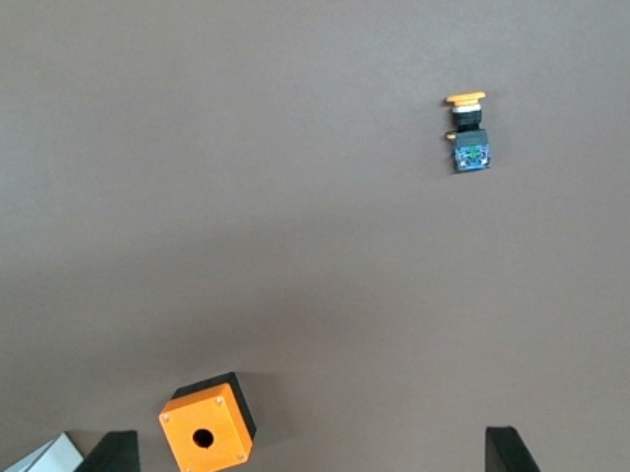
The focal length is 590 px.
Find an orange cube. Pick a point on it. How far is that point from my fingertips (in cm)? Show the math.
Where the fingertips would meet: at (312, 439), depth ≈ 16.4 cm
Orange cube: at (207, 425), depth ≈ 59.9 cm
Forward = object depth − fingertip depth = 59.9 − 16.4 = 43.5 cm
Right of the fingertips ≈ -13.7 cm
Down from the fingertips ≈ 14.5 cm
Straight-line distance = √(forward² + right² + down²) = √(43.5² + (-13.7)² + 14.5²) = 47.9 cm
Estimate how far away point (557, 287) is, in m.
0.636
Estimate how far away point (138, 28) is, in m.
0.597
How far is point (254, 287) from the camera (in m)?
0.638
